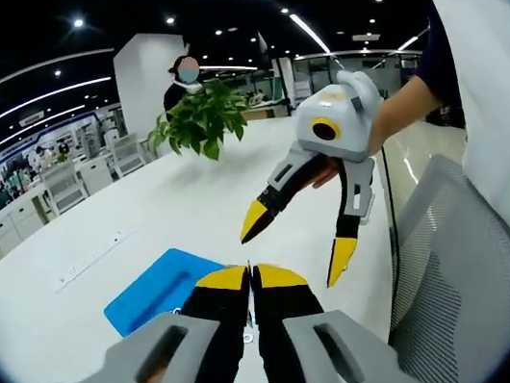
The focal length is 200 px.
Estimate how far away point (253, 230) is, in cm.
21.3
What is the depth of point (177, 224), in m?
0.469
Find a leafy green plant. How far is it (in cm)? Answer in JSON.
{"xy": [205, 114], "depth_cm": 62.4}
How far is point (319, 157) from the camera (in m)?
0.217
